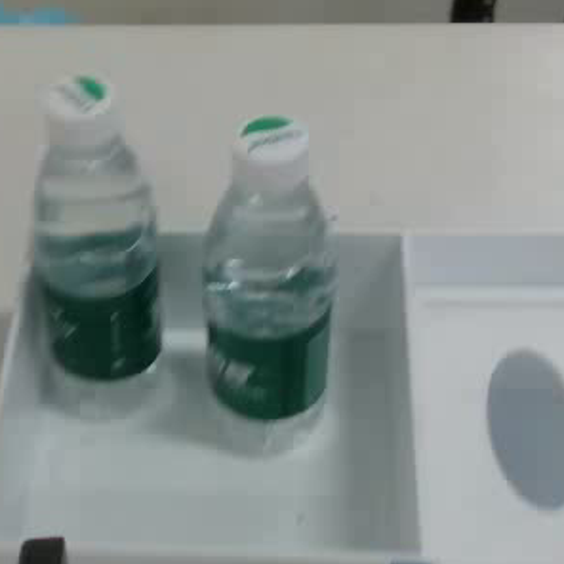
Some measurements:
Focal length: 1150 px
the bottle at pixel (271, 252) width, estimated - 57mm
